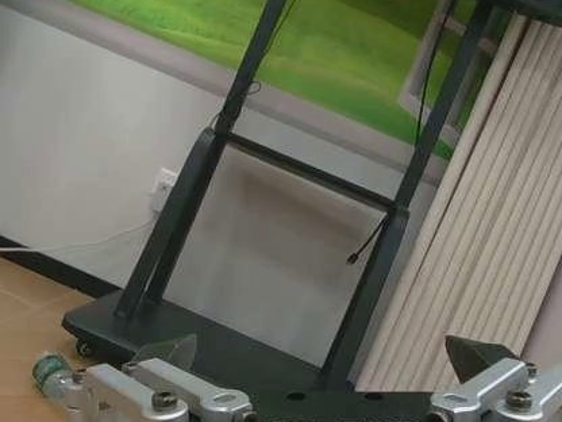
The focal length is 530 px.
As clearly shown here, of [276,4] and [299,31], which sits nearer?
[276,4]

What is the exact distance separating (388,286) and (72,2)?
1.236m

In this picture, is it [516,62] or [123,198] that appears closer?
[516,62]

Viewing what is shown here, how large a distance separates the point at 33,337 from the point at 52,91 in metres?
0.760

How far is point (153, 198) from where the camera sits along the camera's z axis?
1555 mm

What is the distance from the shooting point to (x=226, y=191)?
5.117 ft

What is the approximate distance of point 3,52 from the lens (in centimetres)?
158.5

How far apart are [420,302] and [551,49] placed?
2.460 feet

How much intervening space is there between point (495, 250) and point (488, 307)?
0.152m

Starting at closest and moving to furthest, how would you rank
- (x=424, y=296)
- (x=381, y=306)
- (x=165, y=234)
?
(x=165, y=234)
(x=424, y=296)
(x=381, y=306)

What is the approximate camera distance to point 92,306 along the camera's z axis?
1.256m

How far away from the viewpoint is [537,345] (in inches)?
53.31

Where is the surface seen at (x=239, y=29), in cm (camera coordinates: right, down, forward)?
(-11.8, -52.6, 154.9)

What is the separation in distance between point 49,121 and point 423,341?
1240mm

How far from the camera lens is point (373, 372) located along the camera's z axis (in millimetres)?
1398

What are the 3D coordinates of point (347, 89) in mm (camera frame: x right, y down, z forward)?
(195, -350, 1537)

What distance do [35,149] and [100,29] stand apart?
0.402 meters

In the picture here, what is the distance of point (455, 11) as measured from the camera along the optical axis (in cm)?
151.6

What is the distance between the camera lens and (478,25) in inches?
54.17

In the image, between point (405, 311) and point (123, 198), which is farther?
point (123, 198)

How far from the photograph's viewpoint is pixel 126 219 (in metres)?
1.577

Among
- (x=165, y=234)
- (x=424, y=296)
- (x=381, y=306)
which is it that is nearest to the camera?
(x=165, y=234)

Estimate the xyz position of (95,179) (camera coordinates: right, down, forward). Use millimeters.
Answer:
(-546, -93, 1579)
